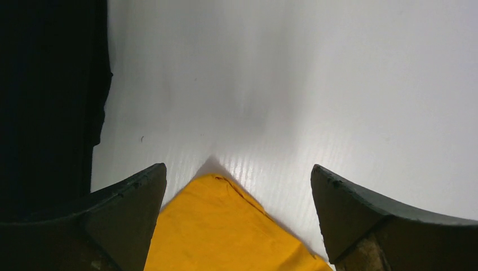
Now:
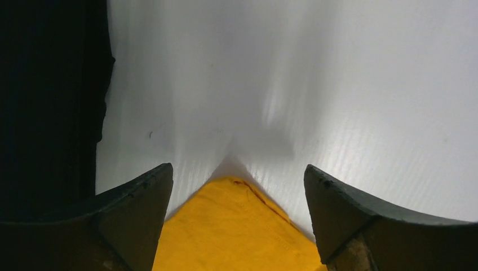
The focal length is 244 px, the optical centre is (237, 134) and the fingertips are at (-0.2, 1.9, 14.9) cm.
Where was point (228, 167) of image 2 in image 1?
[210, 166]
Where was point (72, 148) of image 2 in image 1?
[75, 150]
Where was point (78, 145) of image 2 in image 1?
[80, 147]
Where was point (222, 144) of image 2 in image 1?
[205, 146]
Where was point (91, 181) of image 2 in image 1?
[88, 181]
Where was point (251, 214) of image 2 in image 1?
[231, 207]
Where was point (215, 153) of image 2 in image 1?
[198, 154]
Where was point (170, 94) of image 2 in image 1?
[160, 103]
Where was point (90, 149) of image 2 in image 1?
[89, 152]
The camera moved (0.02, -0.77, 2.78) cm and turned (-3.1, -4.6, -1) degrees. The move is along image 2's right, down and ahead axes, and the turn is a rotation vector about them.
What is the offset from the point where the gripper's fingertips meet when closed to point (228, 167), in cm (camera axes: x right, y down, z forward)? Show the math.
Same point in image 1: (210, 166)
Lens distortion: small, but there's too little parallax to triangulate reliably
Depth by eye: about 16.1 cm
Right of the camera = (x - centre x) * depth / focal length = (228 - 237) * 16.1 / 244 = -0.6 cm
Down from the camera = (y - centre y) * depth / focal length = (167 - 134) * 16.1 / 244 = 2.2 cm
Offset = (right, down, depth) - fingertips = (-0.6, 2.2, 16.1) - (-0.2, 1.9, 14.9) = (-0.4, 0.3, 1.2) cm
Between the fingers? maybe
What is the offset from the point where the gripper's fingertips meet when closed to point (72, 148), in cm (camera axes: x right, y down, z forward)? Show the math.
Same point in image 1: (75, 150)
Lens distortion: small
Without the rotation = (75, 150) rotated by (3.1, 4.6, 1) degrees = (102, 134)
Parallax in x = 102 - 72 = 30 px
Pixels from centre = 102 - 237 = -135 px
Depth = (focal length * move right - pixels from centre * move ahead) / parallax = (244 * 0.02 - (-135) * 2.78) / 30 = (4.88 - (-375.3)) / 30 = 380.18 / 30 = 12.7 cm
Right of the camera = (x - centre x) * depth / focal length = (72 - 237) * 12.7 / 244 = -8.6 cm
Down from the camera = (y - centre y) * depth / focal length = (148 - 134) * 12.7 / 244 = 0.7 cm
Offset = (right, down, depth) - fingertips = (-8.6, 0.7, 12.7) - (-0.2, 1.9, 14.9) = (-8.4, -1.2, -2.2) cm
Between the fingers? no
